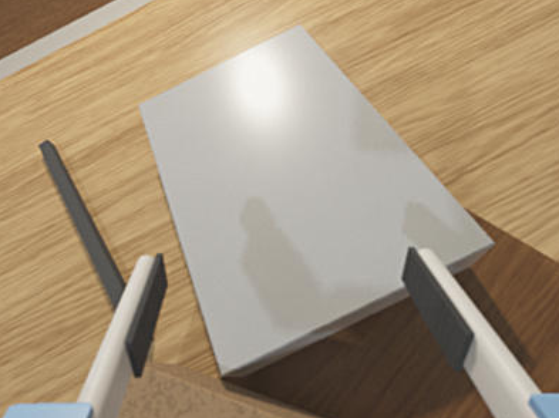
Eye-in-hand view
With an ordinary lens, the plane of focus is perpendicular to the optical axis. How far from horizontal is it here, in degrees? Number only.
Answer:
27
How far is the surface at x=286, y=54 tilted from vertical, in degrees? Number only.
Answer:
90
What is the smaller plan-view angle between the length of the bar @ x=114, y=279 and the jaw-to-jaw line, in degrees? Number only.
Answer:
54
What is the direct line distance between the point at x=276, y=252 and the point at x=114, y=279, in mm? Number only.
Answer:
119
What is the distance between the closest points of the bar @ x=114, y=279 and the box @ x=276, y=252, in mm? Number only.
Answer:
45
